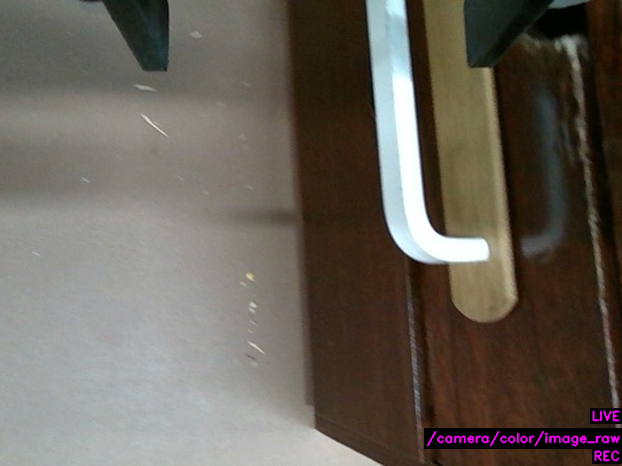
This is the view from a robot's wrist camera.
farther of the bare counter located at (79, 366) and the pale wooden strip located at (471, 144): the bare counter
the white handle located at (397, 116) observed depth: 16 centimetres
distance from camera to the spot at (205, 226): 29 centimetres
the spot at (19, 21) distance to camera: 26 centimetres
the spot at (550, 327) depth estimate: 15 centimetres
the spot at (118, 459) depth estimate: 26 centimetres
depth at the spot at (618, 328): 13 centimetres
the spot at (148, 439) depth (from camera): 26 centimetres
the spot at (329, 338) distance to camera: 28 centimetres
